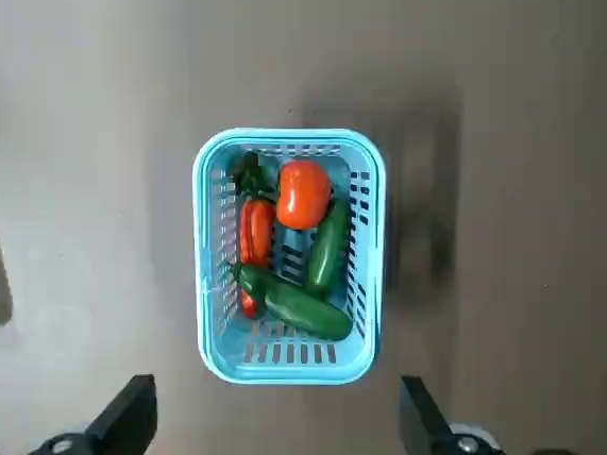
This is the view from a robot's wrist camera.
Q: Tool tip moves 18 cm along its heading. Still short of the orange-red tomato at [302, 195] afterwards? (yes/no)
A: yes
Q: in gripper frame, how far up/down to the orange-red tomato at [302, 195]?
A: You'd move 0.063 m up.
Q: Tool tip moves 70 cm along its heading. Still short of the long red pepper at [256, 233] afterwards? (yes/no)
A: no
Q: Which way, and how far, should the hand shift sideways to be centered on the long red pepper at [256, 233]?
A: Just about 0.054 m left.
